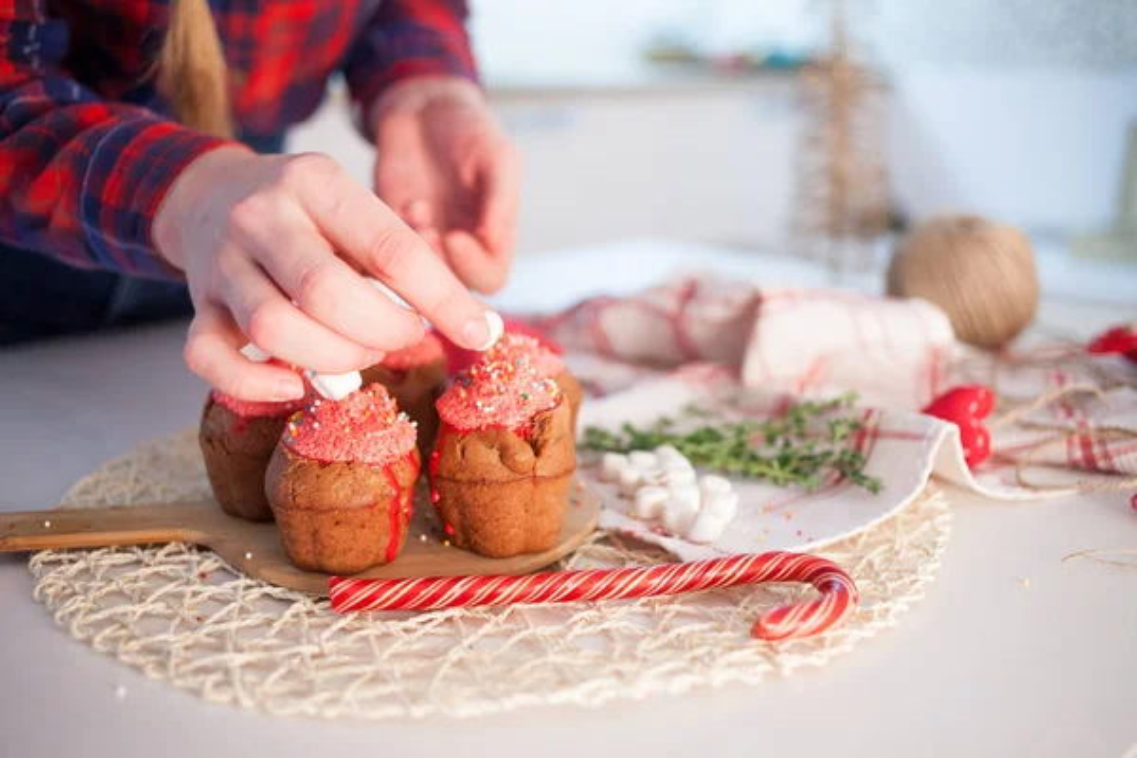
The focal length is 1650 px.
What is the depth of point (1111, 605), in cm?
64.0
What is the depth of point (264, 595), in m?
0.64
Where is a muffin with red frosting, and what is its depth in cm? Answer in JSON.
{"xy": [503, 459], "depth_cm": 66.2}
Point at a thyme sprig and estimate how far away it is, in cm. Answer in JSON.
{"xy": [758, 444], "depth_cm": 79.9}
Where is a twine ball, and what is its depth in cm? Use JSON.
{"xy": [971, 275], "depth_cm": 94.2}
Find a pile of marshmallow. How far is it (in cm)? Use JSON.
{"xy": [673, 493], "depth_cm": 70.0}
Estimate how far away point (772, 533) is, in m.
0.69
